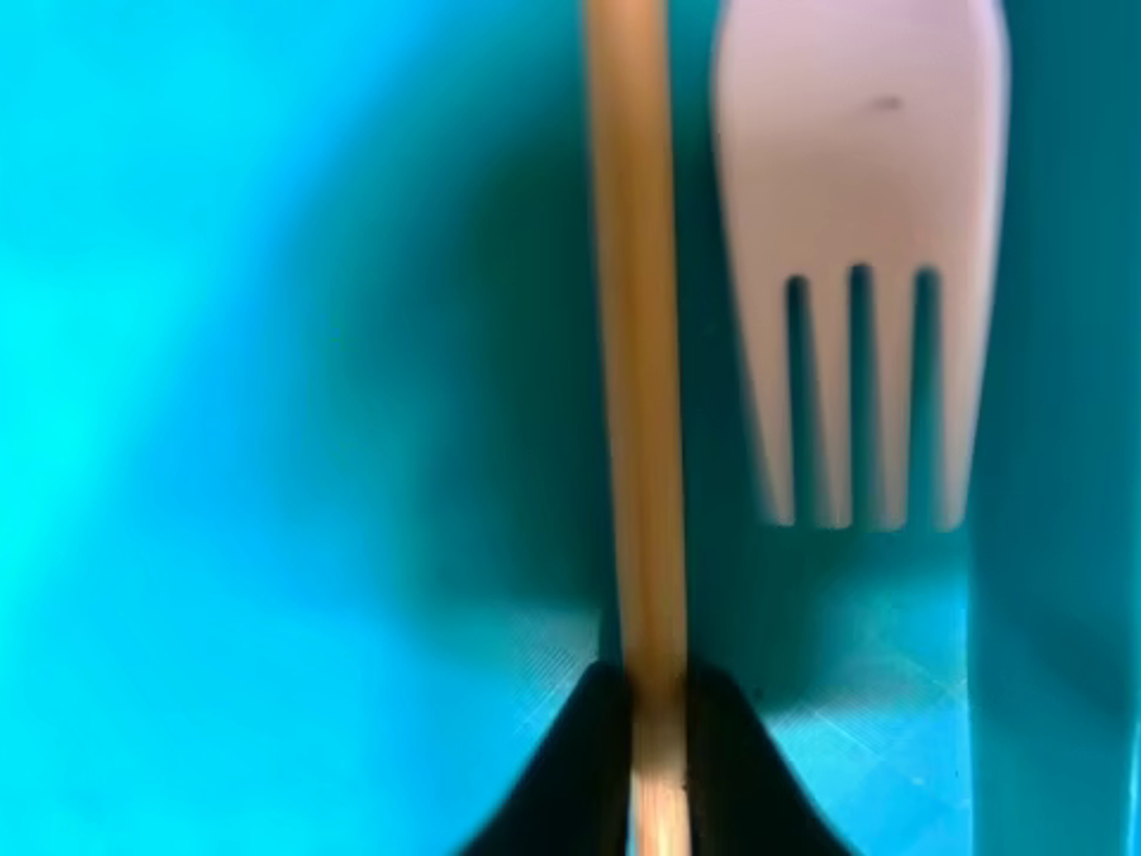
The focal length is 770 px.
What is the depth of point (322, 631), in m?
0.099
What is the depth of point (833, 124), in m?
0.072
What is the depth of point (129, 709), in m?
0.107
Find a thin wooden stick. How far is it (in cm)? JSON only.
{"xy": [633, 357], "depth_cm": 8.2}
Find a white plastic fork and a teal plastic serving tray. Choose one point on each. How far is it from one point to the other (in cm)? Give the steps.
White plastic fork: at (859, 238), depth ≈ 7.5 cm
Teal plastic serving tray: at (191, 357), depth ≈ 8.9 cm
Difference in the image plane ≈ 7.5 cm
Depth difference = 8.9 - 7.5 = 1.4 cm
Distance = sqrt(difference in the image plane^2 + depth difference^2) = sqrt(7.5^2 + 1.4^2) = 7.6 cm
